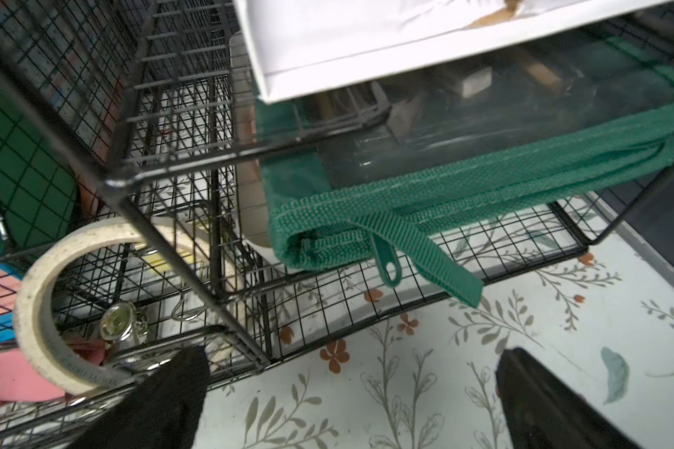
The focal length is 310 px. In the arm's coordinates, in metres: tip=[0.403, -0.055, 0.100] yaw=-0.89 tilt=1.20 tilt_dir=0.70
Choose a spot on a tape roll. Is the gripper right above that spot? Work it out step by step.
Tape roll: at (58, 363)
Spot straight below the gripper: (364, 415)
Gap right in the picture ~ -0.135 m
Gap up in the picture ~ 0.009 m
Picture right, in the arm's axes = (cos(yaw), sin(yaw)) = (cos(-0.89), sin(-0.89)) = (0.629, -0.777)
Picture up, in the arm's axes = (-sin(yaw), cos(yaw)) = (0.777, 0.629)
Move = gap right * picture right + gap up * picture up = -0.135 * (0.629, -0.777) + 0.009 * (0.777, 0.629) = (-0.078, 0.111) m
New position = tip + move = (0.403, -0.055) + (-0.078, 0.111) = (0.325, 0.056) m
Length of the move = sqrt((-0.078)**2 + 0.111**2) = 0.136 m
Lined up (within 0.02 m)? 0.136 >= 0.02, so no
